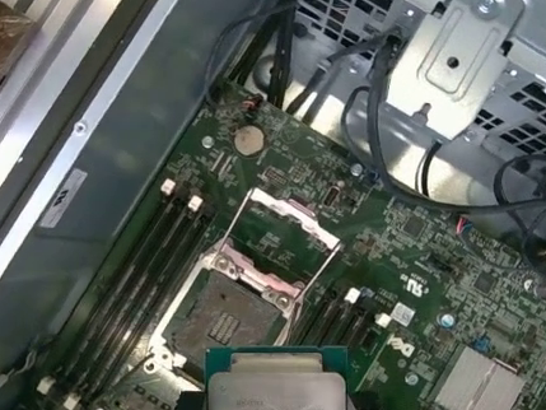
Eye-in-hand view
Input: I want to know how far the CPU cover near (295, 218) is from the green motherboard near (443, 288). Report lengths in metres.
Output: Around 0.107 m.
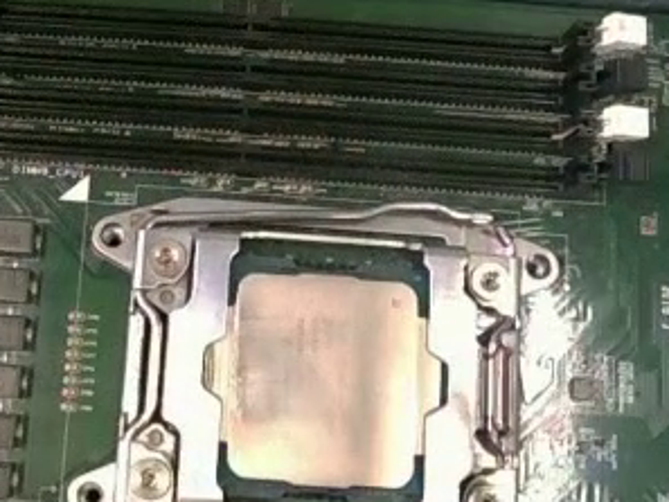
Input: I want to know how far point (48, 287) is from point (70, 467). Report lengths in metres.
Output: Around 0.039 m.
